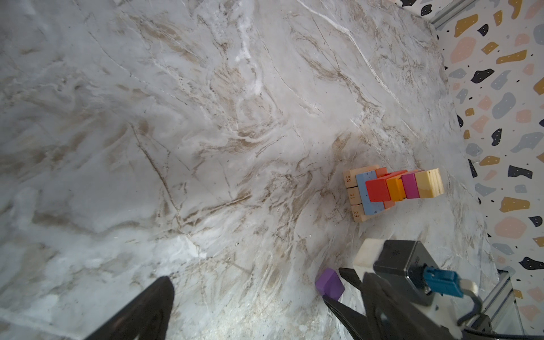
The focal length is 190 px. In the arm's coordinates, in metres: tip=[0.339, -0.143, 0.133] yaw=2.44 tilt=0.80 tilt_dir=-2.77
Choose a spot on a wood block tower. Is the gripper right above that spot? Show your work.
Wood block tower: at (394, 188)
Spot straight below the gripper: (215, 253)
Error right in the image ≈ 0.212 m
Error up in the image ≈ 0.069 m
Image right, in the arm's axes = (cos(yaw), sin(yaw)) = (cos(2.44), sin(2.44)) = (-0.764, 0.645)
Image up, in the arm's axes = (-sin(yaw), cos(yaw)) = (-0.645, -0.764)
Move = error right × image right + error up × image up = 0.212 × (-0.764, 0.645) + 0.069 × (-0.645, -0.764) = (-0.206, 0.084) m
Target = tip + move = (0.339, -0.143) + (-0.206, 0.084) = (0.133, -0.059) m
Distance to move = √((-0.206)² + 0.084²) = 0.222 m
Lined up (within 0.02 m)? 0.222 ≥ 0.02, so no
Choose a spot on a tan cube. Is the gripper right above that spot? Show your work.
Tan cube: at (428, 184)
Spot straight below the gripper: (215, 253)
Error right in the image ≈ 0.221 m
Error up in the image ≈ 0.070 m
Image right, in the arm's axes = (cos(yaw), sin(yaw)) = (cos(2.44), sin(2.44)) = (-0.764, 0.645)
Image up, in the arm's axes = (-sin(yaw), cos(yaw)) = (-0.645, -0.764)
Move = error right × image right + error up × image up = 0.221 × (-0.764, 0.645) + 0.070 × (-0.645, -0.764) = (-0.214, 0.089) m
Target = tip + move = (0.339, -0.143) + (-0.214, 0.089) = (0.125, -0.054) m
Distance to move = √((-0.214)² + 0.089²) = 0.232 m
Lined up (within 0.02 m)? 0.232 ≥ 0.02, so no
